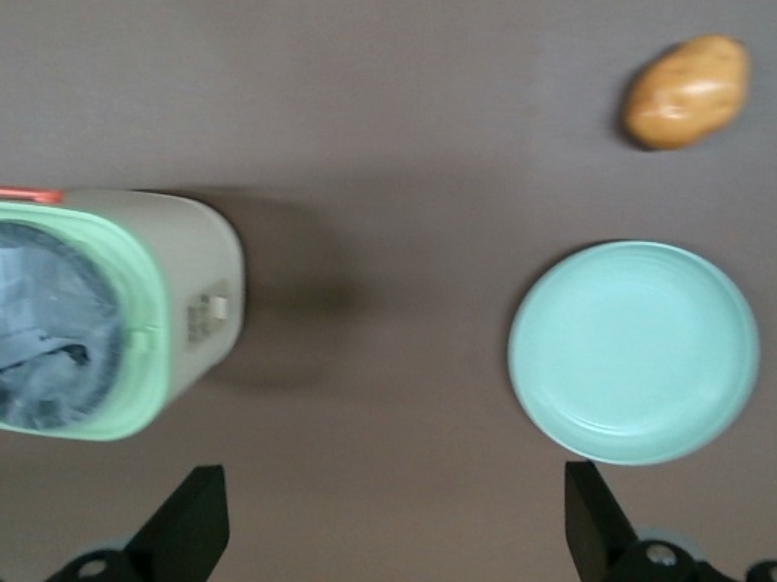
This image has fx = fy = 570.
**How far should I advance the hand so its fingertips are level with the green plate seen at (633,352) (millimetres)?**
About 331 mm

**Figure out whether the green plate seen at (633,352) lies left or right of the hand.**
Right

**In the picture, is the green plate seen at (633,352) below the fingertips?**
No

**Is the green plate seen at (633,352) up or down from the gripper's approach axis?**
Down

